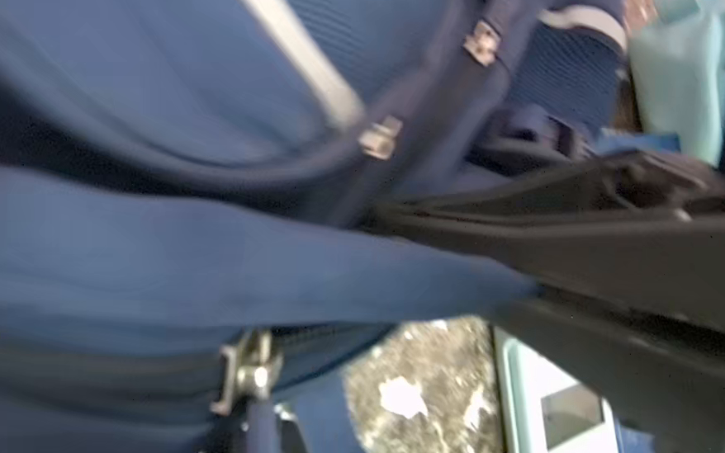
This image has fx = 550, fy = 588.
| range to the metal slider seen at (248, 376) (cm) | 9.1 |
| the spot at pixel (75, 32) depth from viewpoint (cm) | 7.7 |
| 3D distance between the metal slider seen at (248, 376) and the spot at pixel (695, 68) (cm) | 42.5 |
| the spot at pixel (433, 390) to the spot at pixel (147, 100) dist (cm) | 20.6 |
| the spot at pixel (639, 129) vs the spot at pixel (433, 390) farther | spot at pixel (639, 129) |
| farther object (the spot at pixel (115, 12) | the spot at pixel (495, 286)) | spot at pixel (495, 286) |
